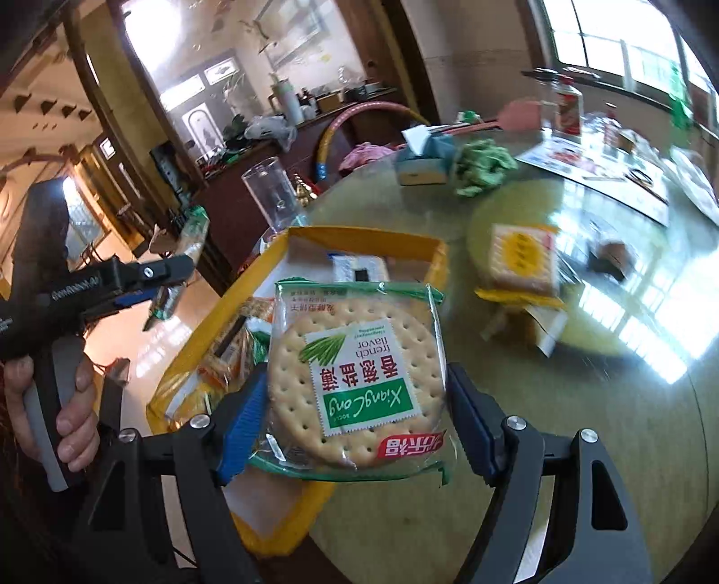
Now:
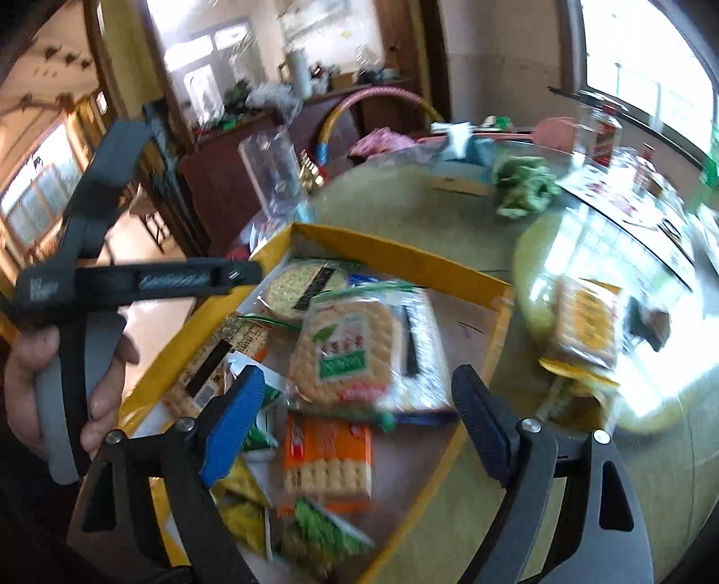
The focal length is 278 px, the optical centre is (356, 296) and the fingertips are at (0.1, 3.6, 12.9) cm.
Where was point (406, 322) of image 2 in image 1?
[366, 281]
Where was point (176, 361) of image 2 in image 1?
[207, 335]
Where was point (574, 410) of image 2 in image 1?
[514, 329]
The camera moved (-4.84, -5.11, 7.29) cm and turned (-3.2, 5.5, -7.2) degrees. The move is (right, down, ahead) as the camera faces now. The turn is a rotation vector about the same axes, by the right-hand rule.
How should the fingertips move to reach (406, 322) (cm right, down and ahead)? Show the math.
Match in image 1: (366, 281)
Lens distortion: small
Corrected for the turn = (366, 281) rotated by (3.2, -5.5, 7.2) degrees = (342, 265)
Shift in x = 342 - 406 = -64 px
Pixels from centre = 342 - 356 = -14 px
Depth = (focal length · move right - pixels from centre · move ahead) / shift = (278 · (-4.84) - (-14) · 7.29) / (-64) = (-1345.52 - (-102.06)) / (-64) = -1243.46 / (-64) = 19.4 cm
Right of the camera = (x - centre x) · depth / focal length = (406 - 356) · 19.4 / 278 = 3.5 cm
Down from the camera = (y - centre y) · depth / focal length = (322 - 296) · 19.4 / 278 = 1.8 cm
Offset = (right, down, depth) - fingertips = (3.5, 1.8, 19.4) - (0.1, 3.6, 12.9) = (3.4, -1.8, 6.5) cm
Would closing now pinch that exact spot? no
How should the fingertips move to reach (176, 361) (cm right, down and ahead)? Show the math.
Match in image 1: (207, 335)
Lens distortion: too large to triangulate
Depth by eye ≈ 20.8 cm
Right of the camera ≈ -16.4 cm
Down from the camera ≈ 5.9 cm
Offset = (right, down, depth) - fingertips = (-16.4, 5.9, 20.8) - (0.1, 3.6, 12.9) = (-16.5, 2.3, 7.9) cm
Would closing now pinch that exact spot? no
